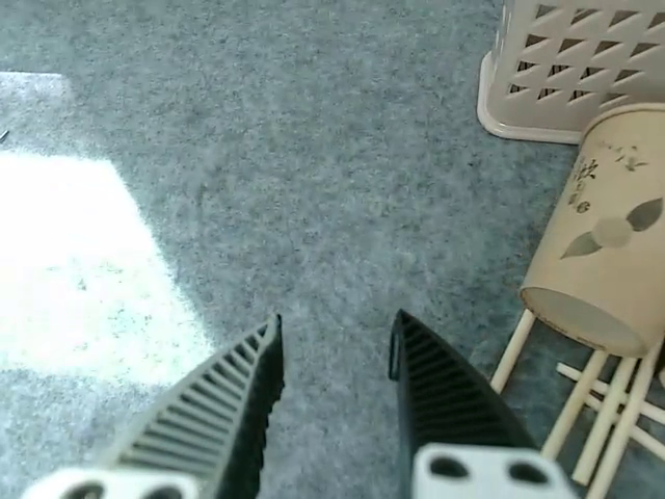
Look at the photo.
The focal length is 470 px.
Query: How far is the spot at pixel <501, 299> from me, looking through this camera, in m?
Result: 0.216
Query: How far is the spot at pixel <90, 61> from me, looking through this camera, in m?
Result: 0.291
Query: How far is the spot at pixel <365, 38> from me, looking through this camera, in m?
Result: 0.274
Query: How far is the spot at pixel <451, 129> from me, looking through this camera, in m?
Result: 0.248
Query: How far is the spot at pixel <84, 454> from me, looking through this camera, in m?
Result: 0.209
